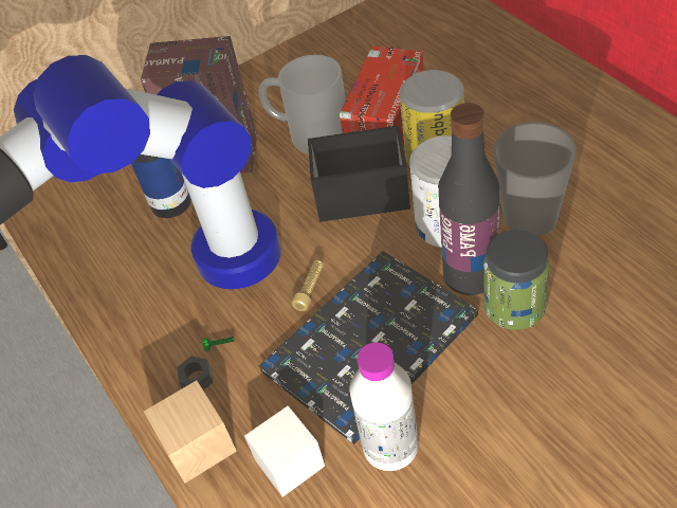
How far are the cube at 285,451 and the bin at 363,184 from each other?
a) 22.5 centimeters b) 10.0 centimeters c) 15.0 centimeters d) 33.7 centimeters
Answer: d) 33.7 centimeters
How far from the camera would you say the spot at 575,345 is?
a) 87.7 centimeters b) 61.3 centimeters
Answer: a) 87.7 centimeters
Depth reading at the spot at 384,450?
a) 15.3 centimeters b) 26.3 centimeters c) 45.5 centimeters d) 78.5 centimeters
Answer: d) 78.5 centimeters
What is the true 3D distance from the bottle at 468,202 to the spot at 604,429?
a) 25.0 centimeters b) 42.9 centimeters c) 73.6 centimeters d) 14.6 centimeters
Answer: a) 25.0 centimeters
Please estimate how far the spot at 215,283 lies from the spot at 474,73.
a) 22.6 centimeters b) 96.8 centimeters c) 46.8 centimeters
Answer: c) 46.8 centimeters
